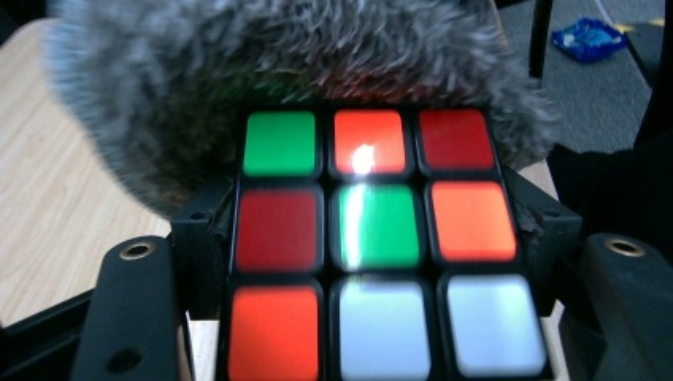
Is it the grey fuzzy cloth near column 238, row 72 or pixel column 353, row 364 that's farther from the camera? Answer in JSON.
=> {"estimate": "grey fuzzy cloth near column 238, row 72"}
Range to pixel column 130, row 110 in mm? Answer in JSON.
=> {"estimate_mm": 85}
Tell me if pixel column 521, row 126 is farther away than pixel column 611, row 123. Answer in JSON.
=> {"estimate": false}
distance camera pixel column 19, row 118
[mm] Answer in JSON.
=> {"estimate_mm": 348}
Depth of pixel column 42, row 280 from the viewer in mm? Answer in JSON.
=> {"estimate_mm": 227}
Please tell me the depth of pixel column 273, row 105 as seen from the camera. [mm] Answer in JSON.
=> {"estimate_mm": 85}
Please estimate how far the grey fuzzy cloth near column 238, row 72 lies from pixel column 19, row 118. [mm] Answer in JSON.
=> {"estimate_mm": 398}
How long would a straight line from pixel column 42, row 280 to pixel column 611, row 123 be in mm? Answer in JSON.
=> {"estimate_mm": 1359}
